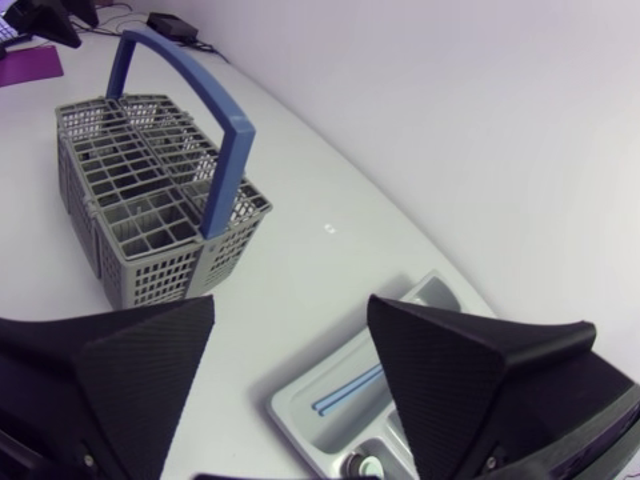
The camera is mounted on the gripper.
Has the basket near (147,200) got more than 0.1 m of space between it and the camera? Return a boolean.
true
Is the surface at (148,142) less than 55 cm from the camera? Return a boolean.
true
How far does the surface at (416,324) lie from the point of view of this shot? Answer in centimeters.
8 cm
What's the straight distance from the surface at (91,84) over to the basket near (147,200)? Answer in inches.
20 in
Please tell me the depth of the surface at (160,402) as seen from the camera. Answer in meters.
0.07 m
